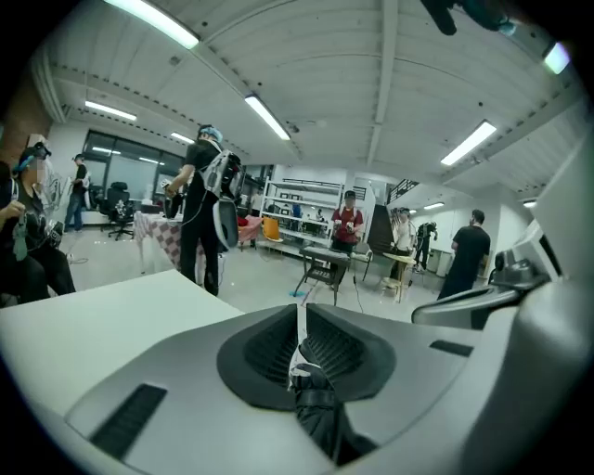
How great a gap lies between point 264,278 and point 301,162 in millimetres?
3433

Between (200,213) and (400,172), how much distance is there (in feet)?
13.695

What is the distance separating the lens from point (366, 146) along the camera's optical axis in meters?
2.616

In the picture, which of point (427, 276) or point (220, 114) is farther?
point (427, 276)

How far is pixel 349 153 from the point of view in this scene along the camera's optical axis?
123.56 inches

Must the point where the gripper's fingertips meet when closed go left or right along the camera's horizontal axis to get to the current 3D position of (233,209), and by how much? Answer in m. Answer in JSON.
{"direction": "left", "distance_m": 0.646}

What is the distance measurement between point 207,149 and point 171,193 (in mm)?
461

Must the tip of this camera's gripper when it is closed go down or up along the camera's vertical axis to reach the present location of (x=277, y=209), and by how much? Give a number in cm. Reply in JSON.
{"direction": "up", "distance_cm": 78.8}

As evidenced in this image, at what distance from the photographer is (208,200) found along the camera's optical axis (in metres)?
1.035

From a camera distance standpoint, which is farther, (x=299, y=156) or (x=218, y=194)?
(x=299, y=156)

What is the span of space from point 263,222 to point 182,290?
3.565 m

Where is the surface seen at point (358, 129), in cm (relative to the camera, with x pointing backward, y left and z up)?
(-214.2, -110.9, 201.2)

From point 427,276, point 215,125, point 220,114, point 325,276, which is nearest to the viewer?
point 325,276

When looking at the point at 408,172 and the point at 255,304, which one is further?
the point at 408,172

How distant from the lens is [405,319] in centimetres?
147.5

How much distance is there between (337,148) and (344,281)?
3.079 meters

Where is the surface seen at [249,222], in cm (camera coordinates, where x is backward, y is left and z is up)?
(-365.7, 136.3, 38.3)

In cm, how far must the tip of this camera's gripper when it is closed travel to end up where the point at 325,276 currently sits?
175.5

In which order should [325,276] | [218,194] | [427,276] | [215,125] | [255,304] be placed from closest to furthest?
[218,194] → [255,304] → [325,276] → [215,125] → [427,276]

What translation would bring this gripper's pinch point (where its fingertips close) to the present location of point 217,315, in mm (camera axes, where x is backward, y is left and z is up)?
(-146, 186, -120)

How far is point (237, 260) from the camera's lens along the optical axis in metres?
2.591

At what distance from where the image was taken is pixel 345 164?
3.430 m

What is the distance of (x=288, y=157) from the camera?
404.1 cm

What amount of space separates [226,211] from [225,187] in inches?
9.17

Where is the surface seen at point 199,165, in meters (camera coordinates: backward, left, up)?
(-0.909, 0.802, 0.566)

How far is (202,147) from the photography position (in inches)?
35.03

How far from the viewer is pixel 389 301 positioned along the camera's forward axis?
76.82 inches
